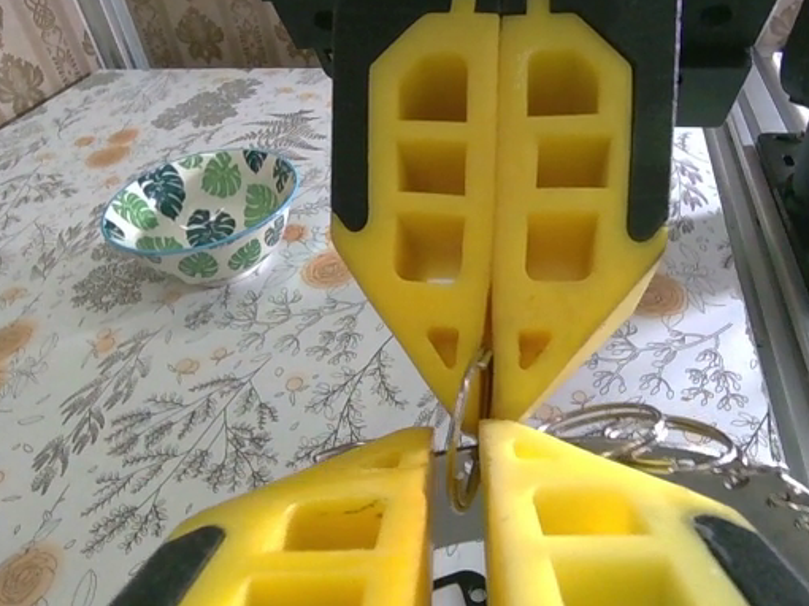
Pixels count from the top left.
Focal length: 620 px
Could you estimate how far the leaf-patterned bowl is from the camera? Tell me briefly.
443 millimetres or so.
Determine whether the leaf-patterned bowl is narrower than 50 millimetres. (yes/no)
No
